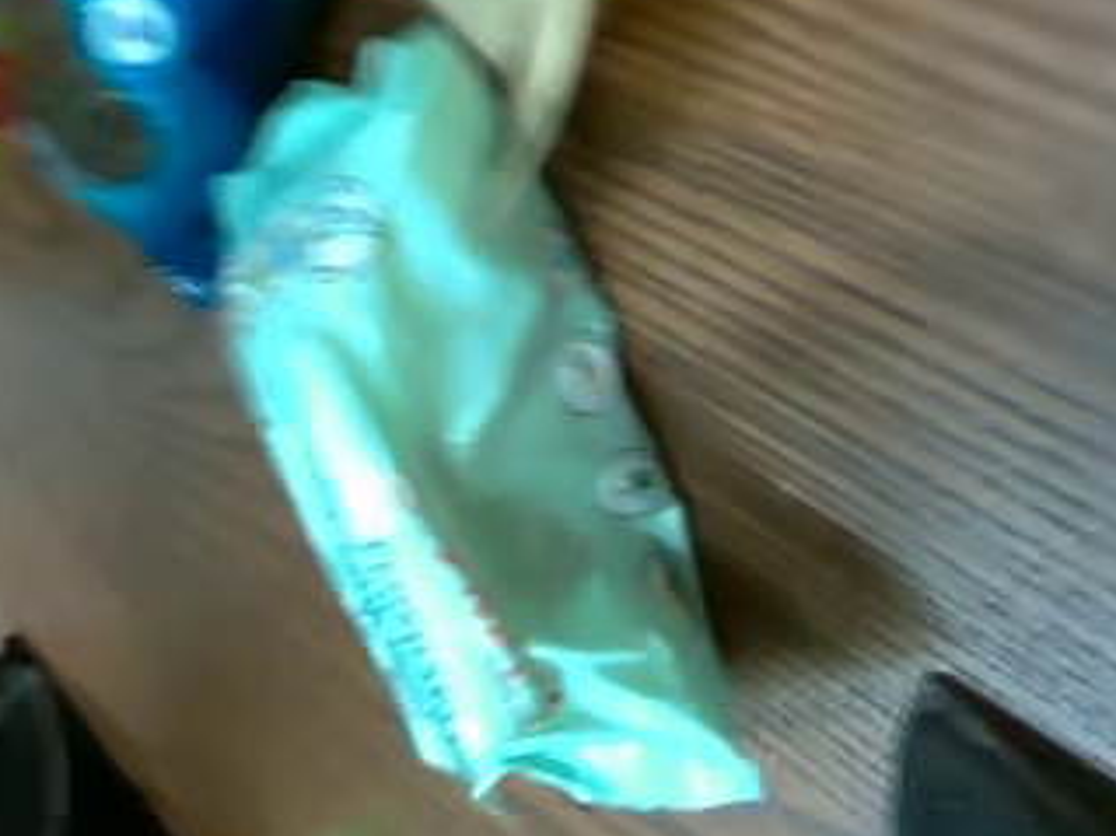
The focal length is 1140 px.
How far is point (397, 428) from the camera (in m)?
0.159
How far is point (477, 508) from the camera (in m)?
0.161
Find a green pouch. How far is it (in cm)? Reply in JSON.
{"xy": [421, 320], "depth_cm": 15.8}
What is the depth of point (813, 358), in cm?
15.4
